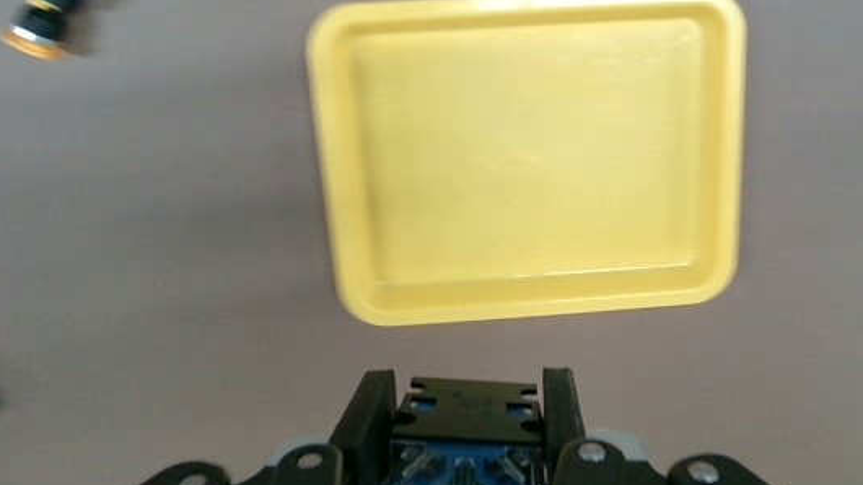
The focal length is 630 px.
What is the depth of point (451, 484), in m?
0.13
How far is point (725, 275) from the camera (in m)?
0.54
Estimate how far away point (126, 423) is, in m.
0.57
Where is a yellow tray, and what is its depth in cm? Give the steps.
Location: (531, 152)
Opposite edges: (322, 167), (740, 144)
Size in the image = sqrt((740 - 322)^2 + (167 - 144)^2) = 419 px
Physical size ≈ 33.4 cm
Depth = focal length * physical size / size in the image = 630 * 33.4 / 419 = 50.2 cm
